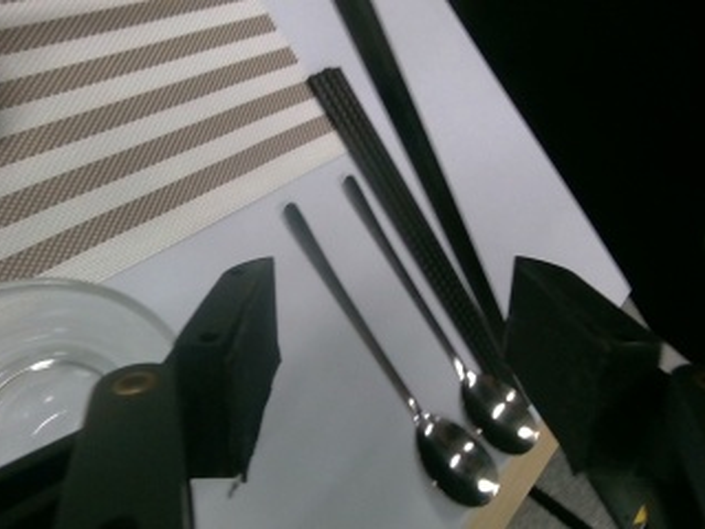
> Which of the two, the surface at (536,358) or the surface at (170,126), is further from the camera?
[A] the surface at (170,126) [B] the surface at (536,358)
A
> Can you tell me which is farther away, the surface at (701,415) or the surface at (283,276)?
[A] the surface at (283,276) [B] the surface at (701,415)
A
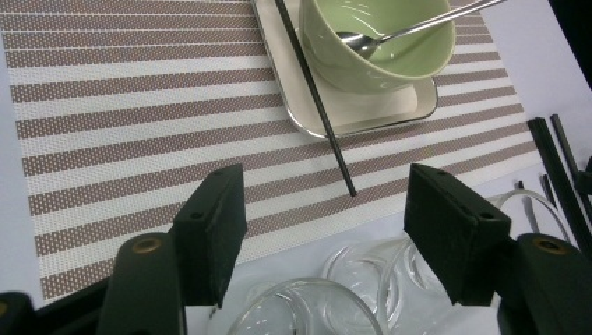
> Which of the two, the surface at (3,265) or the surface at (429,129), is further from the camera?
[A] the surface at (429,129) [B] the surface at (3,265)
A
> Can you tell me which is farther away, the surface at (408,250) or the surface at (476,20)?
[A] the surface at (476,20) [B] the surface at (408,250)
A
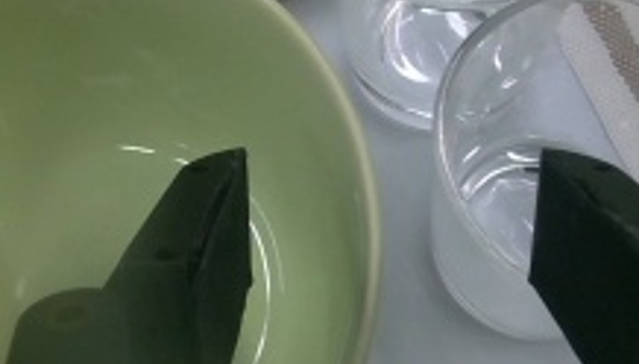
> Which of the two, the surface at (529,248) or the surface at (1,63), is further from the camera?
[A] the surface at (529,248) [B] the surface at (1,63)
A
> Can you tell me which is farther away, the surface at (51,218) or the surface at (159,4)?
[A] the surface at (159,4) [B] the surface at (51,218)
B
